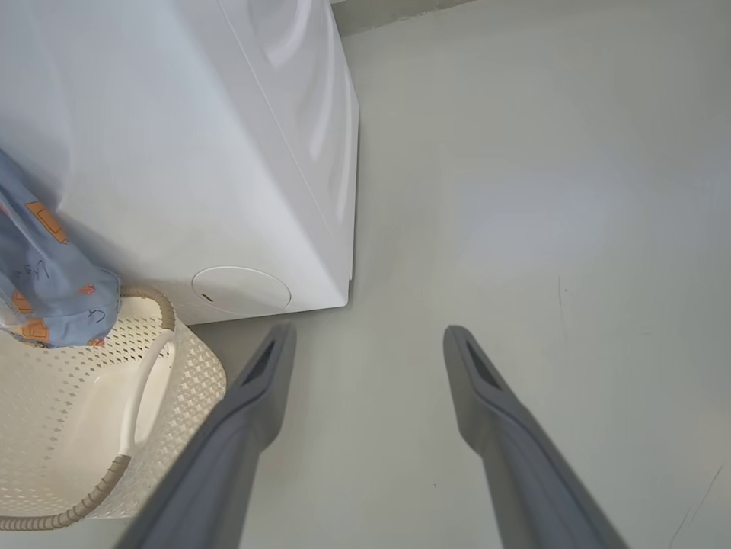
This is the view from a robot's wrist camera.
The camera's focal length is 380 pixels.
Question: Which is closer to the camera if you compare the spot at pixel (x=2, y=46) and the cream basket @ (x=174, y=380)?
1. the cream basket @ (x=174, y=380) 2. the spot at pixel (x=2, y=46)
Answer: 2

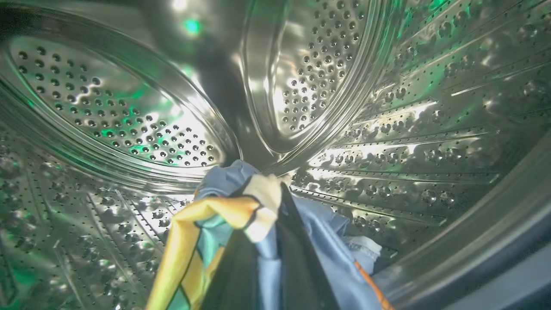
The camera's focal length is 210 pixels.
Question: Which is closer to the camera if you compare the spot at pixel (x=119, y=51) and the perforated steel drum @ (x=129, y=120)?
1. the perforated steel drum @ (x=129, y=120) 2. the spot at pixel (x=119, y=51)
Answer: 2

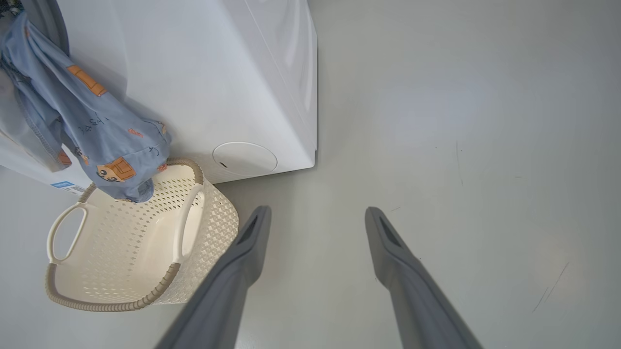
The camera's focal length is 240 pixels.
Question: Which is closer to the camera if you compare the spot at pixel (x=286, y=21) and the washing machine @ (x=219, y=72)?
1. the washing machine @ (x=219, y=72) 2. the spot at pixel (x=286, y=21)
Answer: 1

